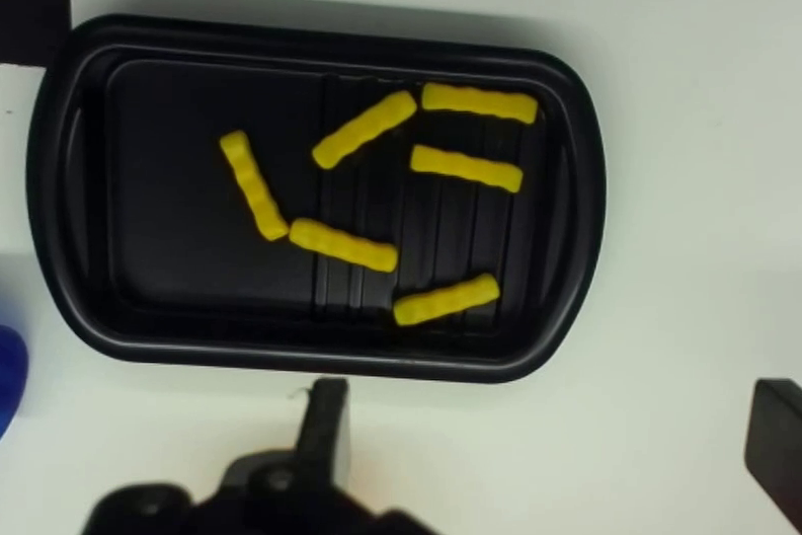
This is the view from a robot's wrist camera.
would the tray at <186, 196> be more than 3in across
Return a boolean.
True
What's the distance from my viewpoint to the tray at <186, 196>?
Around 36.2cm.
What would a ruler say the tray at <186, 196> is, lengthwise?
Around 26.2cm.
